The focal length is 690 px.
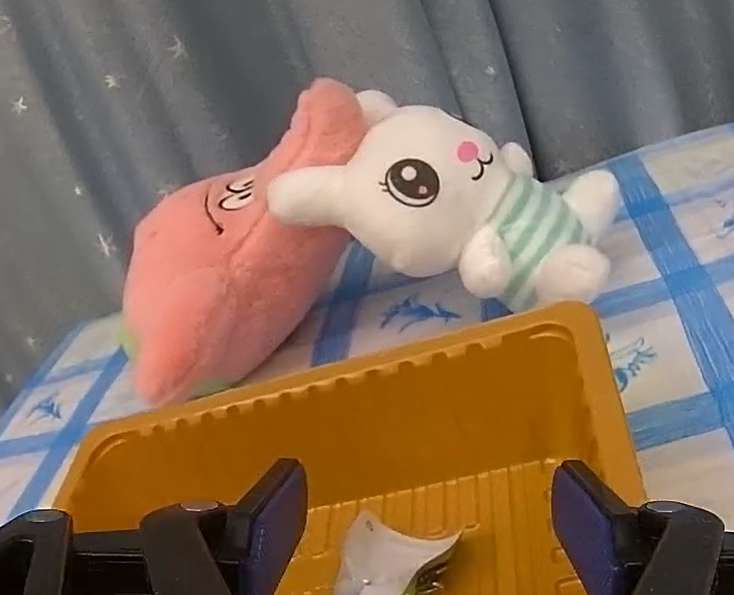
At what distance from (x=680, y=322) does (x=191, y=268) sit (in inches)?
11.43

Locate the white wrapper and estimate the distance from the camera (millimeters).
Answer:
(380,573), 264 millimeters

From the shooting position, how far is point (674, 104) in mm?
545

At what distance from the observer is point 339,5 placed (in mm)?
527

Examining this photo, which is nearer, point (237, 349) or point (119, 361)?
point (237, 349)

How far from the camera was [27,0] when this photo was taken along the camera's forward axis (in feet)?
1.978

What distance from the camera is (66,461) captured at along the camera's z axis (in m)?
0.486

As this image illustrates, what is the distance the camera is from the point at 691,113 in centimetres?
56.4

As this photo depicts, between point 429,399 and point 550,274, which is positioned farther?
point 550,274

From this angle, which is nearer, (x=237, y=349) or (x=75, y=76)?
(x=237, y=349)

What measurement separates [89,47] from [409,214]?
16.99 inches

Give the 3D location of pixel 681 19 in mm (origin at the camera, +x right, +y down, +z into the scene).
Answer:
(276, -251, 548)

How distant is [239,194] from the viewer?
0.454 metres

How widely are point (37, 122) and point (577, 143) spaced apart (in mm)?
531

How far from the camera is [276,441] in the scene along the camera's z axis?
327mm

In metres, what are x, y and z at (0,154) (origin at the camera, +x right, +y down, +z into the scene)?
(-0.399, -0.154, 0.678)

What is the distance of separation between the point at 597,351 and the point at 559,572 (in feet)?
0.293

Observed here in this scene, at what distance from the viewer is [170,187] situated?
687 millimetres
